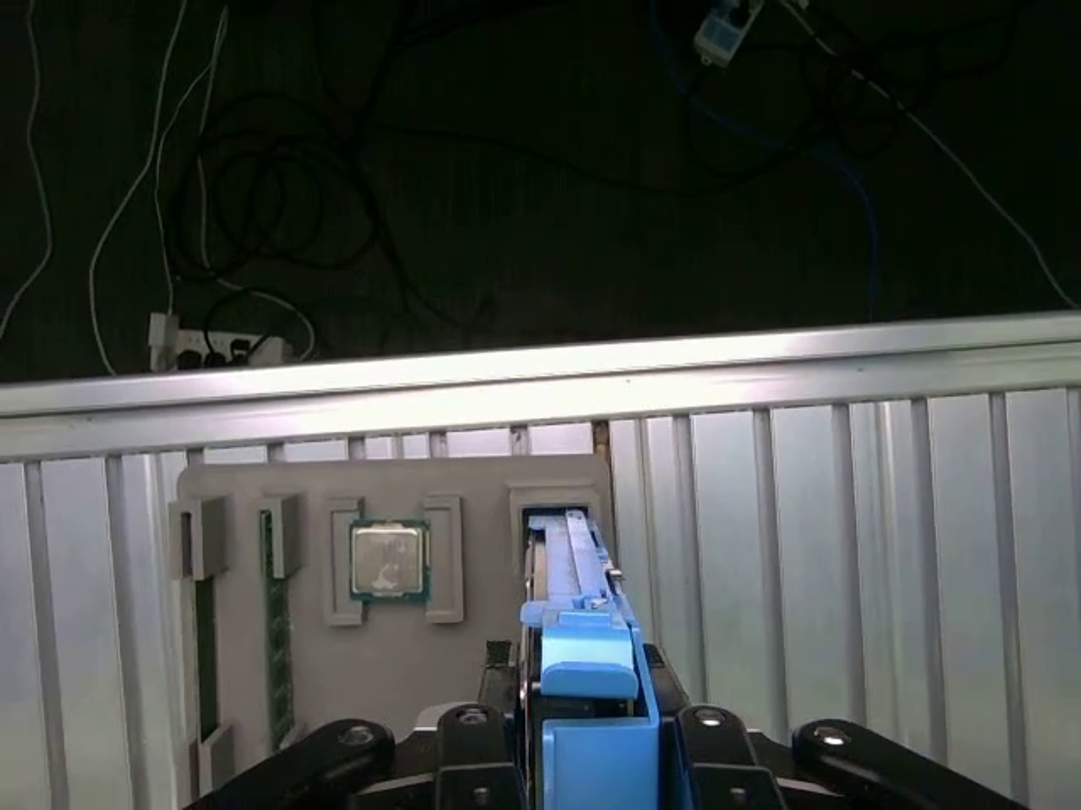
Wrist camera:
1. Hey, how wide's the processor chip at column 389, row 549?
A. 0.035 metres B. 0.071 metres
A
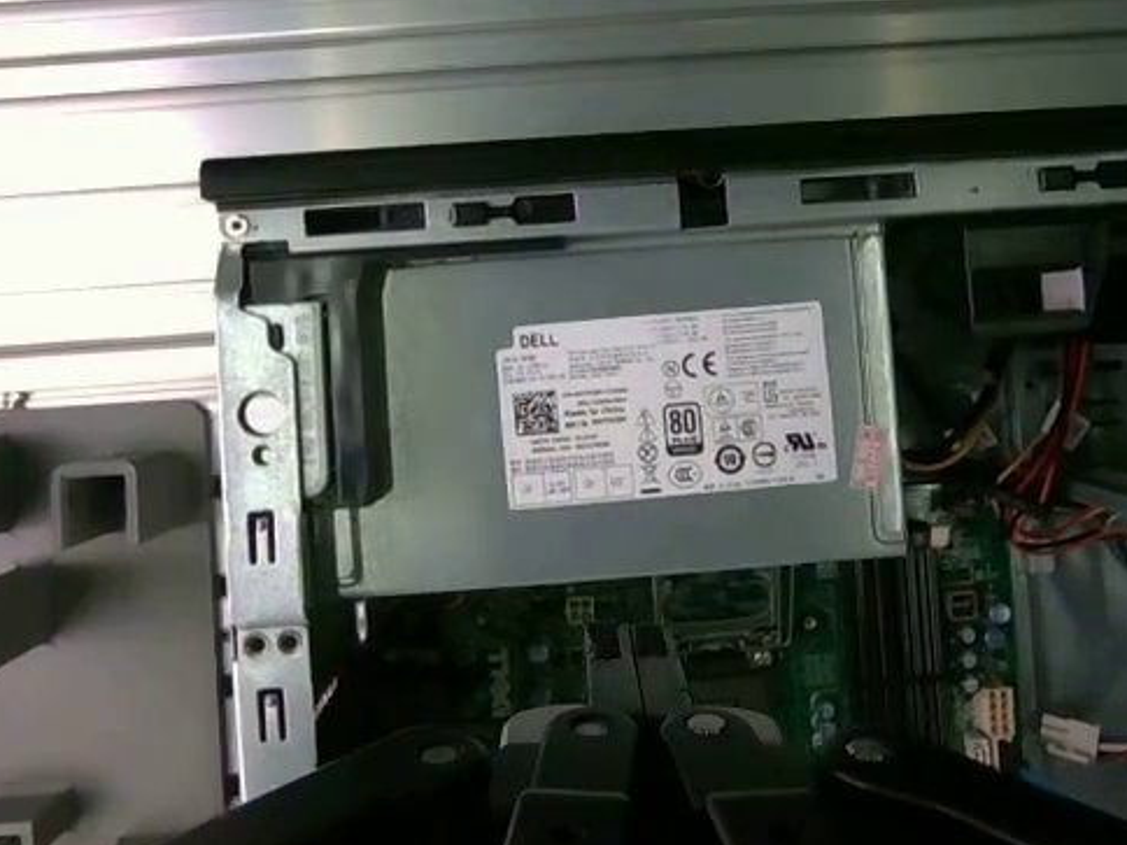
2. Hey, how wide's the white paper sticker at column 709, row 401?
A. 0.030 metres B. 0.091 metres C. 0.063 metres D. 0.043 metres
D
